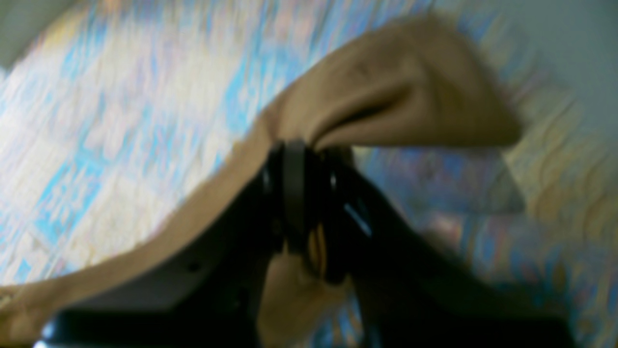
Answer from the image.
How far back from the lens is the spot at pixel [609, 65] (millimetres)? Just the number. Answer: 186
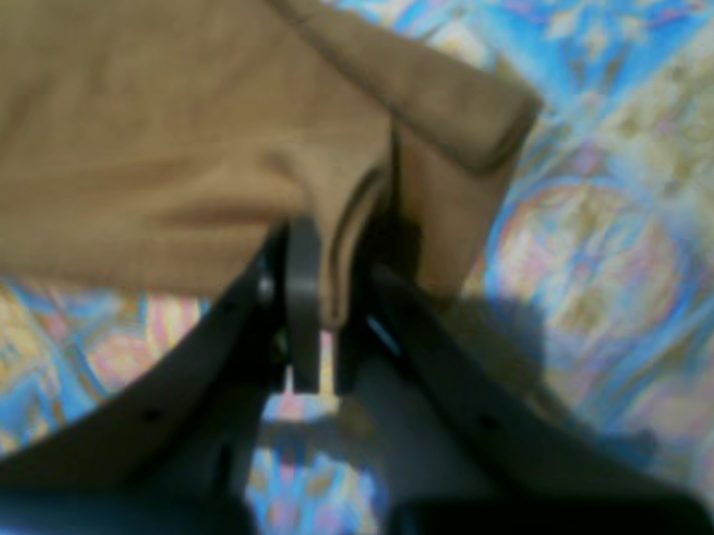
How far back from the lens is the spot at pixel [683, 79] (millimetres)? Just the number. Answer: 192
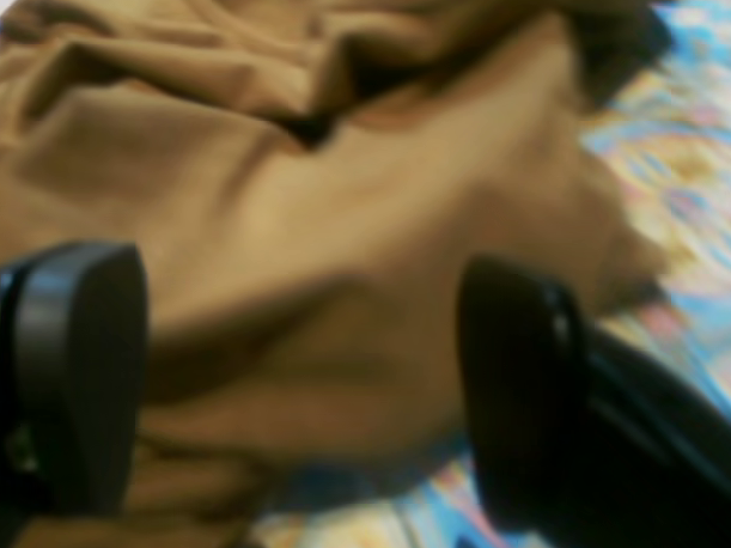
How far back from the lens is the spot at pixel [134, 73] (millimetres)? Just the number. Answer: 242
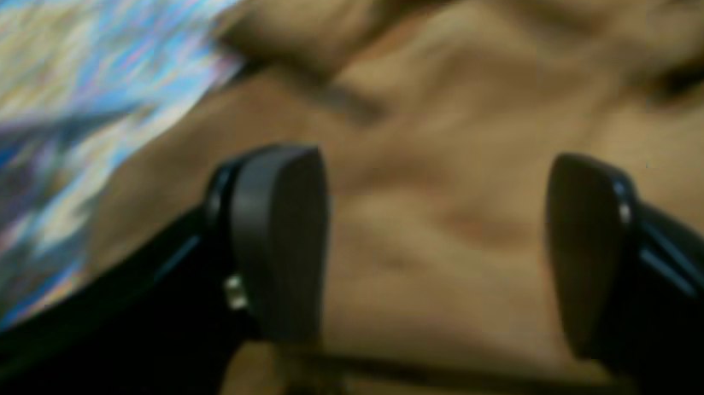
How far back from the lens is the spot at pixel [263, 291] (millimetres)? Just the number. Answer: 88
